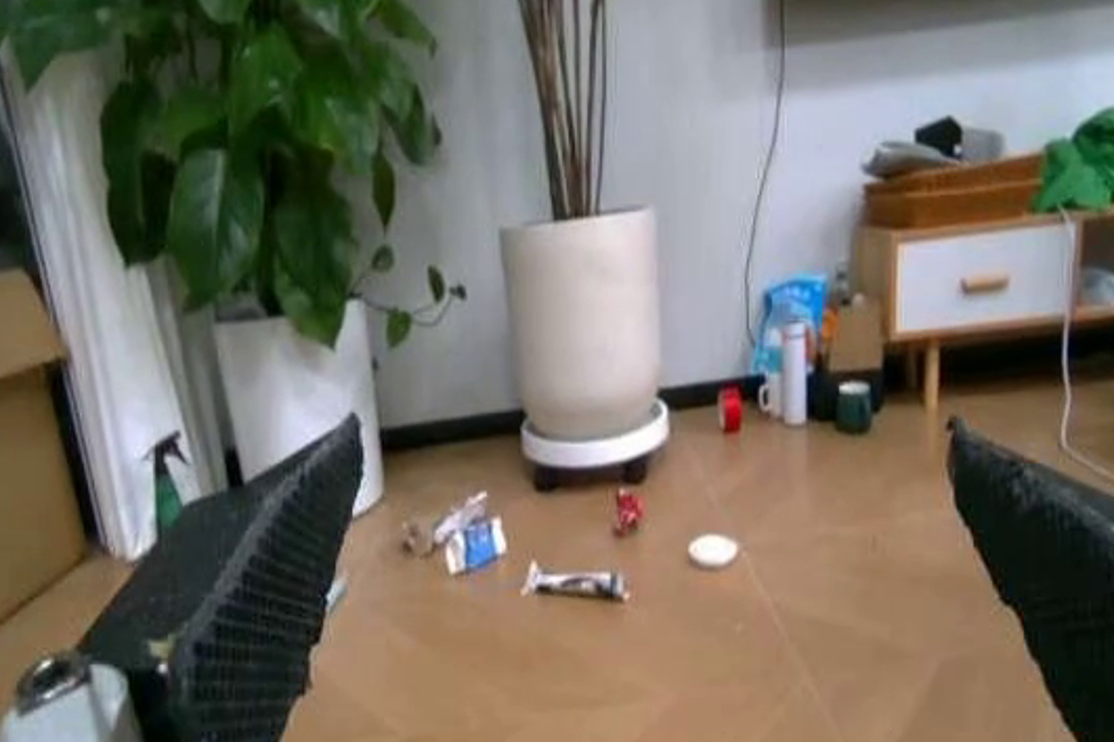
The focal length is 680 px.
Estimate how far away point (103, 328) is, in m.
1.56
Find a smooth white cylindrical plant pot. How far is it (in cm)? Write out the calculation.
Position in the image: (580, 277)
Endpoints: (515, 337), (658, 318)
Span in pixels = √((658 − 515)² + (337 − 318)²) = 144 px
Actual span ≈ 35.1 cm
Depth = focal length × actual span / span in pixels = 680 × 35.1 / 144 = 165.8 cm
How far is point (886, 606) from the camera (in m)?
1.12
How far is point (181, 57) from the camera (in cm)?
158.8
